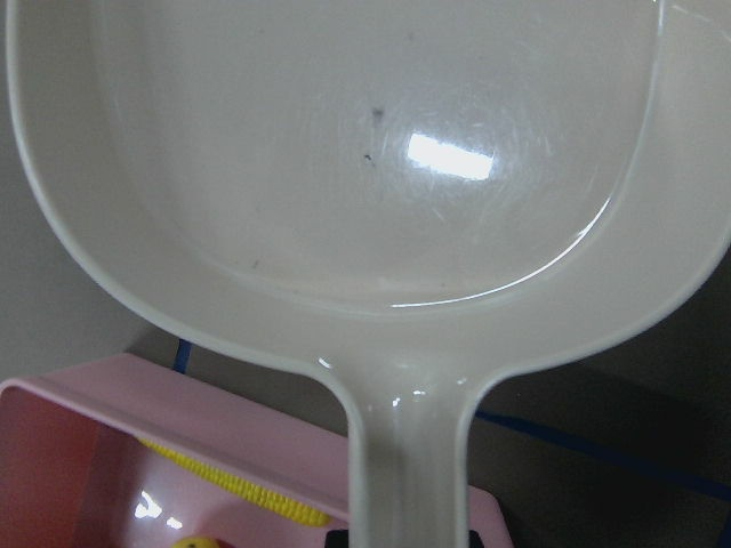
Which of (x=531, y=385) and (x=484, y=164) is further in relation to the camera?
(x=531, y=385)

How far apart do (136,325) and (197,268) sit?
0.839ft

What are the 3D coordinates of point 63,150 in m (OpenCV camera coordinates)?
(-0.094, -0.039, 0.164)

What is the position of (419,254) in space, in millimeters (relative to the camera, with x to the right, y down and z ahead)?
(19, -8, 185)

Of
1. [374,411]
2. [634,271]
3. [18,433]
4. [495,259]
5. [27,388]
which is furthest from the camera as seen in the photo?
[18,433]

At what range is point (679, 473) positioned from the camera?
0.351 metres

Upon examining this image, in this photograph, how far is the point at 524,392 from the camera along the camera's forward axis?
361 mm

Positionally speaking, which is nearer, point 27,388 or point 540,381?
point 27,388

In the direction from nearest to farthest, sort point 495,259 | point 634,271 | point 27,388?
point 634,271 < point 495,259 < point 27,388

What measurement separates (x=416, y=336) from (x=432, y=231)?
4.2cm

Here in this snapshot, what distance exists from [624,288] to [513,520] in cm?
27.1

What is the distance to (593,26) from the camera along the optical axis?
18.2 cm

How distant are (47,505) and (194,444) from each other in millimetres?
188

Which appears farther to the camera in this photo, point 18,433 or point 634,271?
point 18,433

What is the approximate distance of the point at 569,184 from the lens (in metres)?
0.184

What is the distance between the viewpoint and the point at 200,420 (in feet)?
1.068

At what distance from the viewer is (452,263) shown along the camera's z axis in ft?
0.601

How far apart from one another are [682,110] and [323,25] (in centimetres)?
12.2

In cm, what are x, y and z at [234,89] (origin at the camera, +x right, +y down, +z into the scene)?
(-4.6, -6.6, 18.7)

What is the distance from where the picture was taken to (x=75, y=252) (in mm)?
147

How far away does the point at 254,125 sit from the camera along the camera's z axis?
18.8cm

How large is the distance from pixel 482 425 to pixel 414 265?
22.2 centimetres

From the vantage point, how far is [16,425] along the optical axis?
0.335 m
